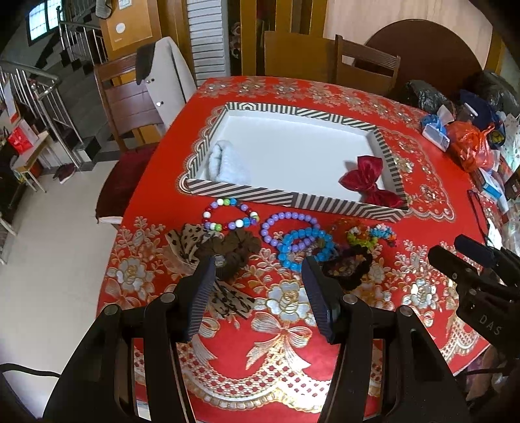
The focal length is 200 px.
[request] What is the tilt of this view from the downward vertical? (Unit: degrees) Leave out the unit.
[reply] 33
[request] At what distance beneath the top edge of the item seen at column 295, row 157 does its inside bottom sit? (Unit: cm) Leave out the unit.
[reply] 3.4
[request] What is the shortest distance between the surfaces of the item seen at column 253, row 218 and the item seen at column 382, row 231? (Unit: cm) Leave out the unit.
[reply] 15.3
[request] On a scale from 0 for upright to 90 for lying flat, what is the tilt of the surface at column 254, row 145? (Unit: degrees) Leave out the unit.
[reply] 90
